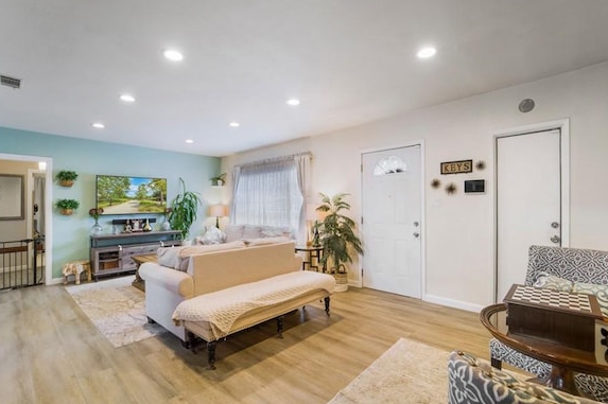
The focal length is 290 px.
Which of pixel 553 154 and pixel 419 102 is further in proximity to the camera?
pixel 419 102

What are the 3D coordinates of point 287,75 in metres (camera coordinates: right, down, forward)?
(-0.16, -1.24, 2.79)

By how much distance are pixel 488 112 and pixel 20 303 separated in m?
6.51

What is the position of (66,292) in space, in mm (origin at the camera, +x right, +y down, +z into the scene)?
(-3664, 1387, 4556)

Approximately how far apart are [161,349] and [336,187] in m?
3.31

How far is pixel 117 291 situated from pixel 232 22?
441 cm

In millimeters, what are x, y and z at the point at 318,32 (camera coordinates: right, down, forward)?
(112, -1257, 2086)

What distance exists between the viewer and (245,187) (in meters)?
6.60

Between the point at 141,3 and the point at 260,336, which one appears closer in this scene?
the point at 141,3

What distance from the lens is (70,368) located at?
2.41 m

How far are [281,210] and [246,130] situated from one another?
68.6 inches

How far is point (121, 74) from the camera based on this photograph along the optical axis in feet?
9.11

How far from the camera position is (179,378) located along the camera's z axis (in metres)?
2.26

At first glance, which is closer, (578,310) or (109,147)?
(578,310)

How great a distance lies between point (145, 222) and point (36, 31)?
4.57 meters

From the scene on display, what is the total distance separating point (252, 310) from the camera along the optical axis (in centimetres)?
253

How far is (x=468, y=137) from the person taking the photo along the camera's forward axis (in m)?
3.43

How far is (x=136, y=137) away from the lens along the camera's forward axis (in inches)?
209

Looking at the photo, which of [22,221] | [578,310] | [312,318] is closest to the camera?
[578,310]

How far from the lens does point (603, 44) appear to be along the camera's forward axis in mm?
2240

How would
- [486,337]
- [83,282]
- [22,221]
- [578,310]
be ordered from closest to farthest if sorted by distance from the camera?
[578,310], [486,337], [83,282], [22,221]

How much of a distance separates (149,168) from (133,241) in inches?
61.6

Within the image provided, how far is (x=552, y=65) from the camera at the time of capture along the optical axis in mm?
2592
